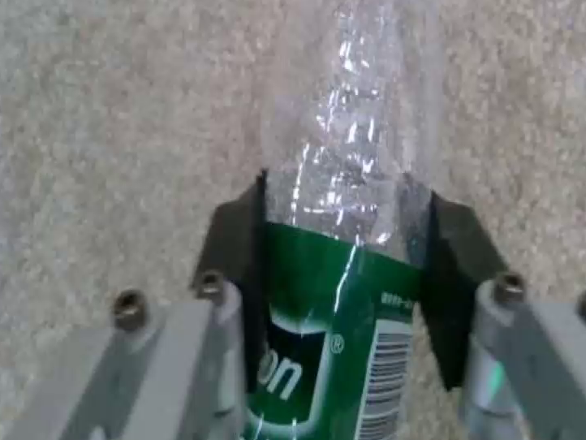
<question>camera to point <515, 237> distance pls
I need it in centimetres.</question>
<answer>13.8 centimeters</answer>
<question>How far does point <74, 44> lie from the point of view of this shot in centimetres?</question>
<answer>16.1 centimeters</answer>
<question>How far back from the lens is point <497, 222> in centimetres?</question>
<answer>13.9 centimeters</answer>
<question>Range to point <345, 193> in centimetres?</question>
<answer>11.1 centimeters</answer>
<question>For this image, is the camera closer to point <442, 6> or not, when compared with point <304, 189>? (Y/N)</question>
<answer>N</answer>
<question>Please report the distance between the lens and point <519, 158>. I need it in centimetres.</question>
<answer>13.9 centimeters</answer>
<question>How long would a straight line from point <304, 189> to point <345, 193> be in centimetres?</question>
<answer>1.2 centimeters</answer>
